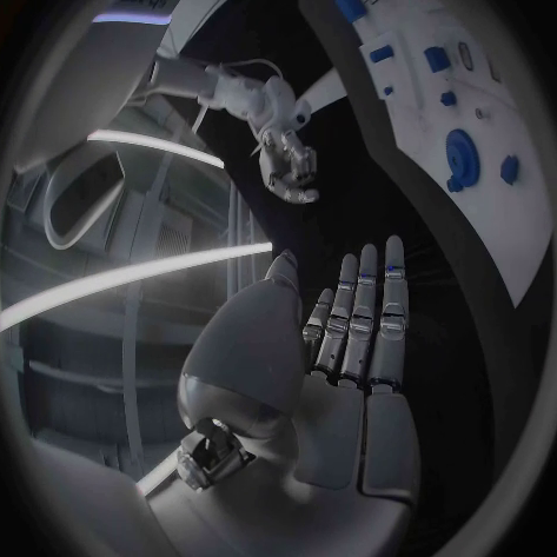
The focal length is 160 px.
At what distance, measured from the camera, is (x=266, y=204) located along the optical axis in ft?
5.47

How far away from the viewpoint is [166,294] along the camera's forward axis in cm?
202.3

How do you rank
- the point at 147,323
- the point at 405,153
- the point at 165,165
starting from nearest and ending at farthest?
the point at 405,153 → the point at 147,323 → the point at 165,165

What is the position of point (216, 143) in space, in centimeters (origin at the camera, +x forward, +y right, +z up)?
(138.1, -65.3, 113.3)

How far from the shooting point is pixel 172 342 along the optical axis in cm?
184.7

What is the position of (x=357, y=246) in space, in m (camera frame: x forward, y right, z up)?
(1.184, 0.630, 0.204)

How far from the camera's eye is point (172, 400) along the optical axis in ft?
5.64

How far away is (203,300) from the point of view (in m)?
2.42

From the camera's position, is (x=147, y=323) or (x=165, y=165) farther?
(x=165, y=165)

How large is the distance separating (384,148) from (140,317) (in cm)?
263.2

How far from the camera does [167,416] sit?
5.276 ft

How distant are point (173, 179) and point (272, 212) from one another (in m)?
2.12

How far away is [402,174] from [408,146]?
4.55 inches

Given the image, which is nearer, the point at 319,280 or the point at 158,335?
the point at 319,280

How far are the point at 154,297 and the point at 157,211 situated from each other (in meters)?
1.17

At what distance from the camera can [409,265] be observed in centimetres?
86.0

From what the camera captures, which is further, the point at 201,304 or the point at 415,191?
the point at 201,304

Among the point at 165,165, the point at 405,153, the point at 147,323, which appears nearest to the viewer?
the point at 405,153

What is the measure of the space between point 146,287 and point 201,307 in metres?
0.89

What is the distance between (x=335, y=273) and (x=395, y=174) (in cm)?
91.7

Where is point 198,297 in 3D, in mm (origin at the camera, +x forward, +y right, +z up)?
(2380, -1282, -241)

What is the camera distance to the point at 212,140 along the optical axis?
137.2cm

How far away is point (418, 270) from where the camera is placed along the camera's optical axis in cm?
79.5
